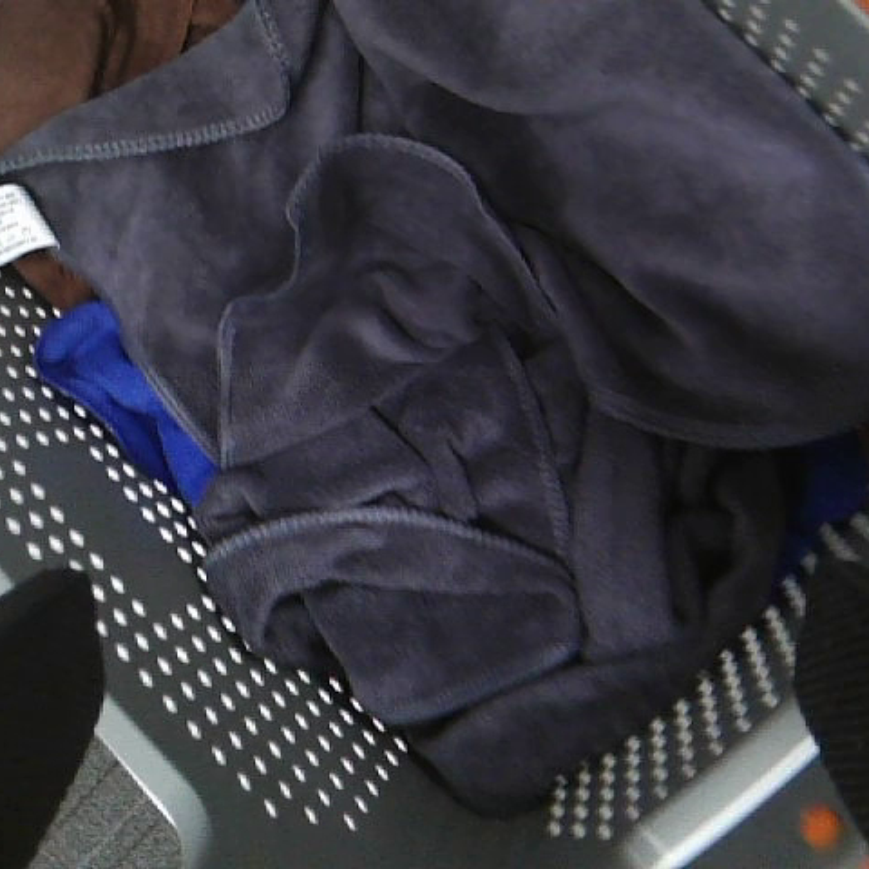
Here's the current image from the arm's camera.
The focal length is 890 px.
Q1. Which vertical line of a 3x3 composition grid lies farther from the small white tag at x=8, y=225: right or left?
A1. right

Q2. Which side border of the image, right or left, has less space between it and the small white tag at x=8, y=225?
A2. left

